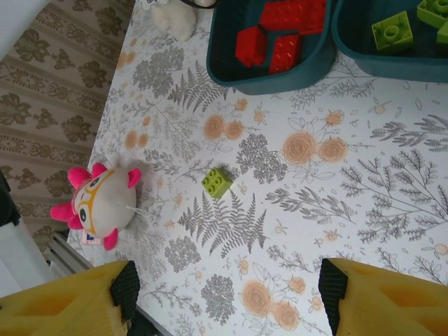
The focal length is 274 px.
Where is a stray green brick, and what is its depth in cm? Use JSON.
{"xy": [217, 182], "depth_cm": 38.2}
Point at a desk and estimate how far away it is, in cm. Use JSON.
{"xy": [315, 210], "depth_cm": 31.6}
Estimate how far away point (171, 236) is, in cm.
44.2
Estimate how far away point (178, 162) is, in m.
0.463
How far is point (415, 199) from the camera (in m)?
0.262
